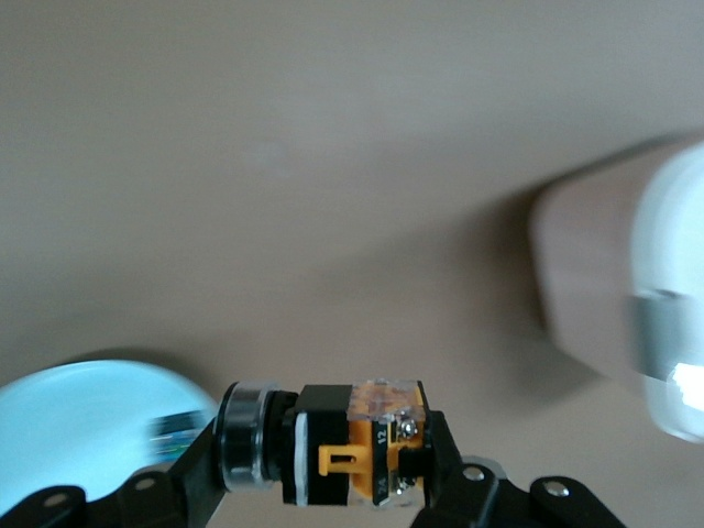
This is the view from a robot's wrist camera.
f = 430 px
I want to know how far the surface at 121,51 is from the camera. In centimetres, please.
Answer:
29.7 centimeters.
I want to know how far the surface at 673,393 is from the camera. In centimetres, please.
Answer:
31.9 centimeters.
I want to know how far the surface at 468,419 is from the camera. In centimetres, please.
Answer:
45.5 centimeters.
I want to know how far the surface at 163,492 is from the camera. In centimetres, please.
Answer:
10.6 centimeters.
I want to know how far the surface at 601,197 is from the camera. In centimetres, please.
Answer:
33.9 centimeters.
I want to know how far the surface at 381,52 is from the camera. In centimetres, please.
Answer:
35.6 centimeters.
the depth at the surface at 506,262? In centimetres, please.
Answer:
43.5 centimeters.
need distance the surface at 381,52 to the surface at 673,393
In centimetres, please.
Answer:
35.4 centimeters.
